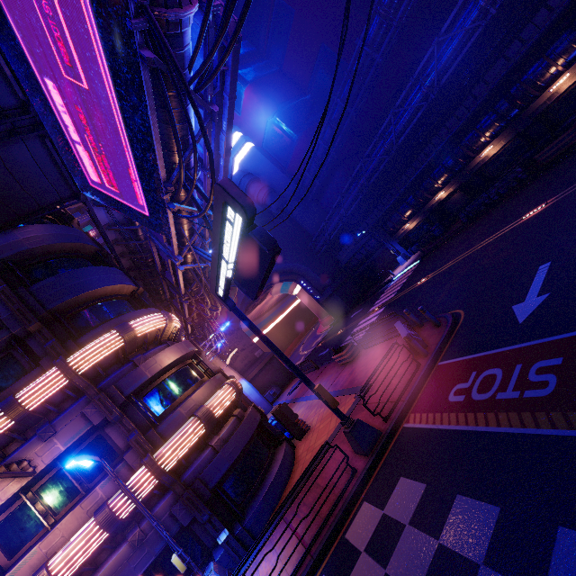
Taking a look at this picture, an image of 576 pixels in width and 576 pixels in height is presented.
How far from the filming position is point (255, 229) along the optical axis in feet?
18.5

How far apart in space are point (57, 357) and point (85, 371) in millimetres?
1181

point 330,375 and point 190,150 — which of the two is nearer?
point 190,150

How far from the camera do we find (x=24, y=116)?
924cm

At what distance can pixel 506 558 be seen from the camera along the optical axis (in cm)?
421

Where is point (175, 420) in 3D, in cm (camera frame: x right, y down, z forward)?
(-438, 515, 1118)

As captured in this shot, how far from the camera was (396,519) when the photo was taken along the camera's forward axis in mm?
6328

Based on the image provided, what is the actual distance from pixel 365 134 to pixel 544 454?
4308cm

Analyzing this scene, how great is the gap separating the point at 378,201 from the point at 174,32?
29.7 m

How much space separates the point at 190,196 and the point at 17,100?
592 cm

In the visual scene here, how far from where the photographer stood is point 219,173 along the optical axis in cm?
1180

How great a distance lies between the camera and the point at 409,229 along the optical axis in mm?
30984

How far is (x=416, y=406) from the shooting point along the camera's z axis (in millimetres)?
9117

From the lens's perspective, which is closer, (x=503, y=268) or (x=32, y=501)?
(x=32, y=501)

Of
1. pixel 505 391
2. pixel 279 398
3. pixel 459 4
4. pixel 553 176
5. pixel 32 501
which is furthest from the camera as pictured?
pixel 279 398

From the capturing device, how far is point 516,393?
6.36 metres

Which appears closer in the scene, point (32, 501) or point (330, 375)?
point (32, 501)

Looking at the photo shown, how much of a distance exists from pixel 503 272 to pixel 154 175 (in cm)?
1344

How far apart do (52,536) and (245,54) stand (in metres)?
53.6

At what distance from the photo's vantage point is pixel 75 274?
12.7 m

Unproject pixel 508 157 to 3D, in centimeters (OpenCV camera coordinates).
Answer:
(1696, -998, 2211)

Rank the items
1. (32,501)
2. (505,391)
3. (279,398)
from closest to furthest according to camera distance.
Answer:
(505,391) → (32,501) → (279,398)

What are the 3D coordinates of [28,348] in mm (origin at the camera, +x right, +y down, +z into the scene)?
(-10143, 2373, 11250)
